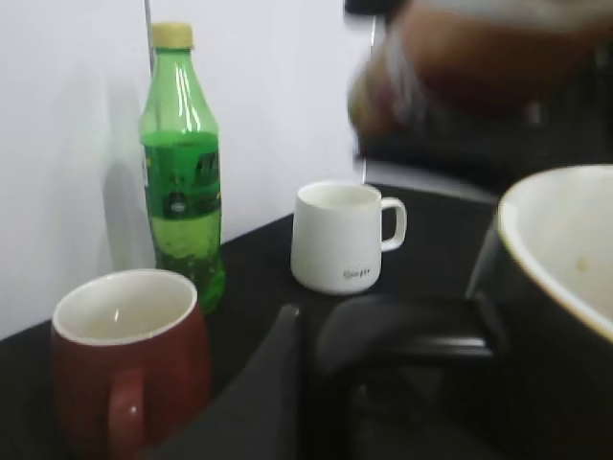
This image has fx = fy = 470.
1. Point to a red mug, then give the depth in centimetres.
129,349, 24.7 centimeters
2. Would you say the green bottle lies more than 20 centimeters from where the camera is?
yes
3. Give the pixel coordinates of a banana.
I can't find the banana in this picture.
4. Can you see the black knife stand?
no
